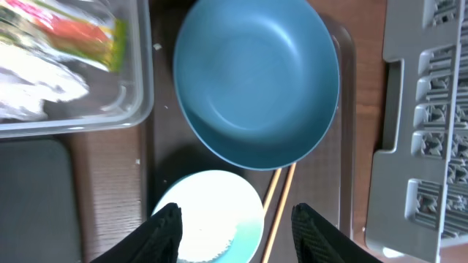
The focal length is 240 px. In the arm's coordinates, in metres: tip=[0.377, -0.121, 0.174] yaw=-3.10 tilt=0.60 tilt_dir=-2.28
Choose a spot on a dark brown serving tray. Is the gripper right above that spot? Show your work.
Dark brown serving tray: at (179, 156)
Spot straight below the gripper: (164, 158)
Offset right in the image: about 0.017 m
Offset up in the image: about 0.001 m
Image right, in the arm's axes = (cos(yaw), sin(yaw)) = (cos(-3.10), sin(-3.10)) = (-0.999, -0.042)
Image up, in the arm's axes = (-sin(yaw), cos(yaw)) = (0.042, -0.999)
Move = offset right * image right + offset up * image up = 0.017 * (-0.999, -0.042) + 0.001 * (0.042, -0.999) = (-0.017, -0.002) m
New position = tip + move = (0.377, -0.121) + (-0.017, -0.002) = (0.360, -0.123) m
Distance to move = sqrt((-0.017)^2 + (-0.002)^2) = 0.017 m
Lined up (within 0.02 m)? 0.017 < 0.02, so yes
